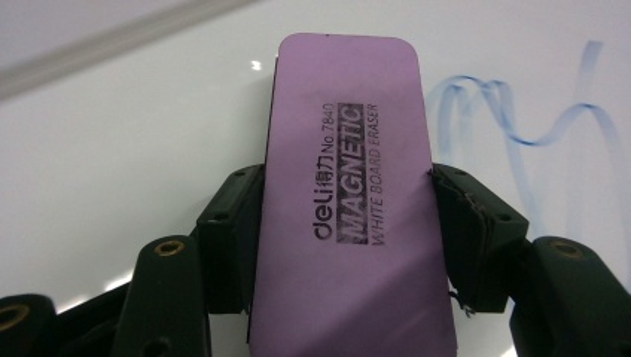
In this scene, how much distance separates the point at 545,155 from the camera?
133mm

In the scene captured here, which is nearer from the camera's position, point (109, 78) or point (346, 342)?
point (346, 342)

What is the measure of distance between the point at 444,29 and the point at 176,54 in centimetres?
13.2

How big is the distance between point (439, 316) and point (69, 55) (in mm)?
183

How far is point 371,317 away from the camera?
0.245 feet

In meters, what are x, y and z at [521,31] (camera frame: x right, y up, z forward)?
(0.106, 0.075, 0.163)

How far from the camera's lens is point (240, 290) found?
0.071 meters

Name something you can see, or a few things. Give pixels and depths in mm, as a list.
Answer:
- scribble (527, 142): 135 mm
- eraser (346, 201): 83 mm

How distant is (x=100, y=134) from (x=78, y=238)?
0.044 meters

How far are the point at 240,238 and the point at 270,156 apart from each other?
1.05 inches

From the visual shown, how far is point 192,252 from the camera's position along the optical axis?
0.063 metres

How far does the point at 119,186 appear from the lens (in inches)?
4.83

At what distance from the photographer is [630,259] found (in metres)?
0.116

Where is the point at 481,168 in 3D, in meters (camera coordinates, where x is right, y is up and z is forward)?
(0.068, 0.004, 0.130)

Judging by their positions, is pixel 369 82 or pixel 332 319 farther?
pixel 369 82

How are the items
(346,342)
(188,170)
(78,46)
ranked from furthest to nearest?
1. (78,46)
2. (188,170)
3. (346,342)

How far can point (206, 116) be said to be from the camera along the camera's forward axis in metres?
0.137

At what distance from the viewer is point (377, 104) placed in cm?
9.4
